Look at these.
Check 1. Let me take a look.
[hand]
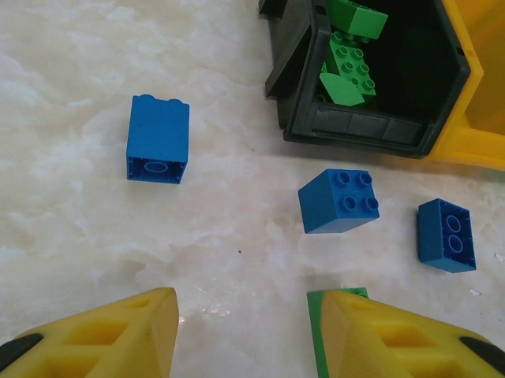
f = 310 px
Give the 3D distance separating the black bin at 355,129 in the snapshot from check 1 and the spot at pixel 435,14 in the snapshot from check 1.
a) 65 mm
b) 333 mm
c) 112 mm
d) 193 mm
c)
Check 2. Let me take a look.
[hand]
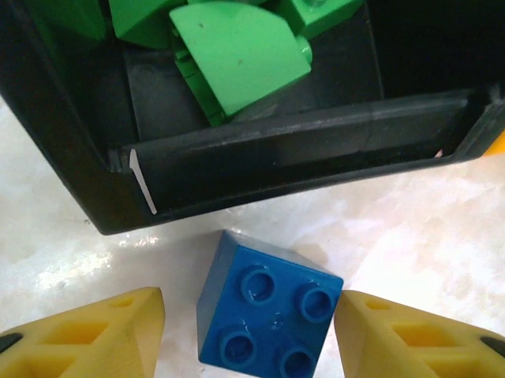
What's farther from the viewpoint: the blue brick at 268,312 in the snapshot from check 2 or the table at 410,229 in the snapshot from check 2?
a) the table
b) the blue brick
a)
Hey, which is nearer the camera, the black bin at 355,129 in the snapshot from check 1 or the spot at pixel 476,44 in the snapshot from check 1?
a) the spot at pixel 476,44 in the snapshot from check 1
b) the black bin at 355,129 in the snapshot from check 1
b)
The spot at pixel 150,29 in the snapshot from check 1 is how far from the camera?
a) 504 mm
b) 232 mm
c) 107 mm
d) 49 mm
b)
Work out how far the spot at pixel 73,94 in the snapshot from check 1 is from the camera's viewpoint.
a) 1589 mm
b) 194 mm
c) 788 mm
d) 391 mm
b)
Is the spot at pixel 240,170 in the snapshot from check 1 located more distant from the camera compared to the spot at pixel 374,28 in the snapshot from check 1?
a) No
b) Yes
a)
